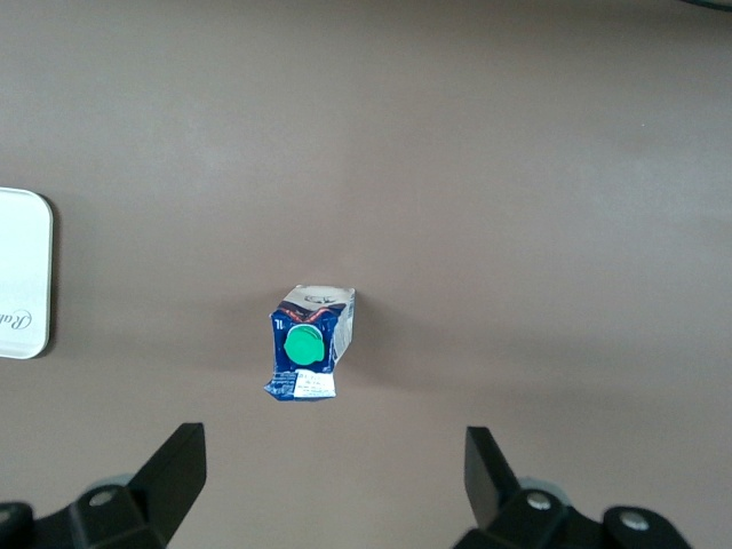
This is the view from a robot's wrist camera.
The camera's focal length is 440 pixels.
The range from the camera to the green cap at pixel (303, 343) is 0.406 meters.
The physical width of the green cap at pixel (303, 343) comes out to 0.038 meters.
